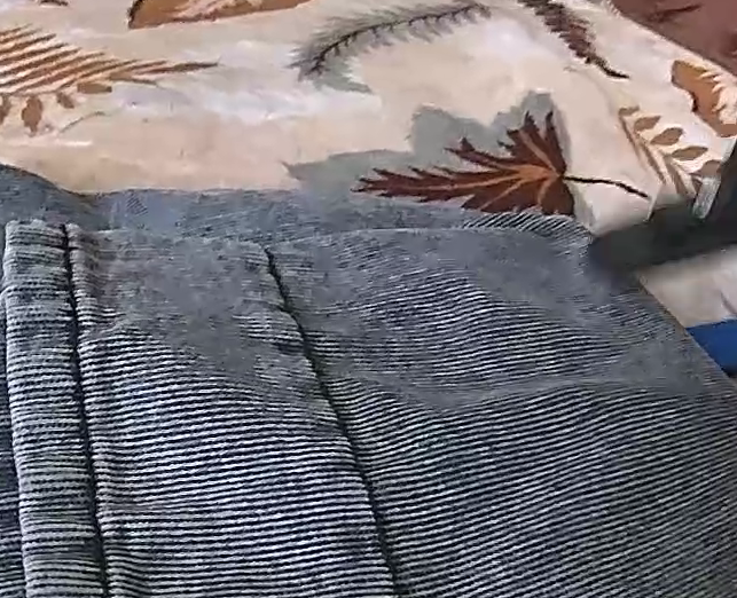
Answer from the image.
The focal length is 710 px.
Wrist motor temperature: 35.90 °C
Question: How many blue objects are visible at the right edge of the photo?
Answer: There is one blue object at the right edge.

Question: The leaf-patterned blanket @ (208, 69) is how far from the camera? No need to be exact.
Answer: 32 centimetres

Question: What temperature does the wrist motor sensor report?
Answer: 35.90 °C

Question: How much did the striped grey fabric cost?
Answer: The photo can't show what the fabric cost.

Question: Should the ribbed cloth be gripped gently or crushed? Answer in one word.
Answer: Gently

